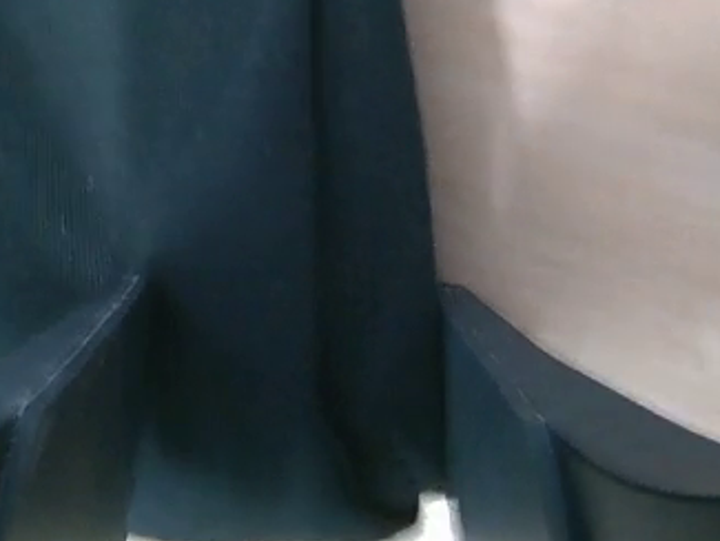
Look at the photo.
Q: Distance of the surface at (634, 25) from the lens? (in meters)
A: 0.123 meters
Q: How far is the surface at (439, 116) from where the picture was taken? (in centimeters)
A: 14.2 centimeters
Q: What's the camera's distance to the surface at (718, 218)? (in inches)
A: 5.0 inches
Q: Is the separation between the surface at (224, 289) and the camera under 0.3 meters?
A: yes
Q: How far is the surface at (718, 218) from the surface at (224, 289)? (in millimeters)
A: 75 millimeters
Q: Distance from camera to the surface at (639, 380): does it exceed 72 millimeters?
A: yes
